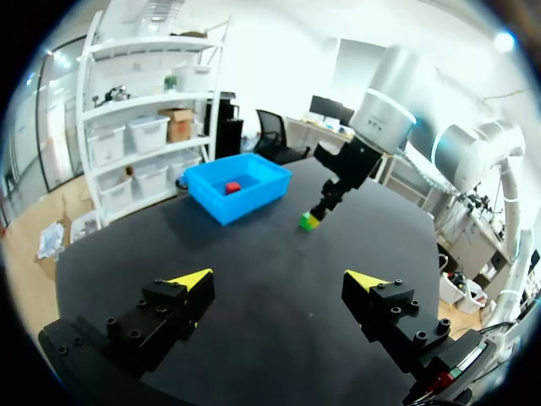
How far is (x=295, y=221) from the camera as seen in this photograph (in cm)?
42.5

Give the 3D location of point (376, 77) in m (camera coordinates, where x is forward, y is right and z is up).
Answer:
(0.191, 0.153, 0.201)

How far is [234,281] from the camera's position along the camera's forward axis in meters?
0.260

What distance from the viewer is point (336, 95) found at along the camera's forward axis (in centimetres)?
296.4

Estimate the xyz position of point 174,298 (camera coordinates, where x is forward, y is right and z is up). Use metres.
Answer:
(0.061, -0.045, -0.040)

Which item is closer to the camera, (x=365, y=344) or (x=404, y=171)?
(x=365, y=344)

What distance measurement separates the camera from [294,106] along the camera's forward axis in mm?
2702

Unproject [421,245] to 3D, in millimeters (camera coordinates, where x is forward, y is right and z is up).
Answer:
(438, 472, -128)

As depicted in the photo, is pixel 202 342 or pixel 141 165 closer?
pixel 202 342

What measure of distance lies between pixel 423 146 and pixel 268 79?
2.491 meters

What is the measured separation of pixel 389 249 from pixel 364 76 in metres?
3.635

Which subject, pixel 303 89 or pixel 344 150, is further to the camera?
pixel 303 89

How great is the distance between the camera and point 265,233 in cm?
37.0

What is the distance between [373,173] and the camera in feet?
7.414

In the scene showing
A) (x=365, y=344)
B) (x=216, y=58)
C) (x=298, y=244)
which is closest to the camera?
(x=365, y=344)

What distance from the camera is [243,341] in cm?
18.3

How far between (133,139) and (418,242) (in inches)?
66.30

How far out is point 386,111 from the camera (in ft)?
0.632

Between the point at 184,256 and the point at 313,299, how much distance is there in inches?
9.03

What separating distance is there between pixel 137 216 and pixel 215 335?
31.0 centimetres

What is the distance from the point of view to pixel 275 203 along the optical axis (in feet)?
1.548

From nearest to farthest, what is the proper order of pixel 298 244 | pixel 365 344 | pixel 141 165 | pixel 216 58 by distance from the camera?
pixel 365 344 < pixel 298 244 < pixel 141 165 < pixel 216 58

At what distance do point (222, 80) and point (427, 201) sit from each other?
335.2 centimetres
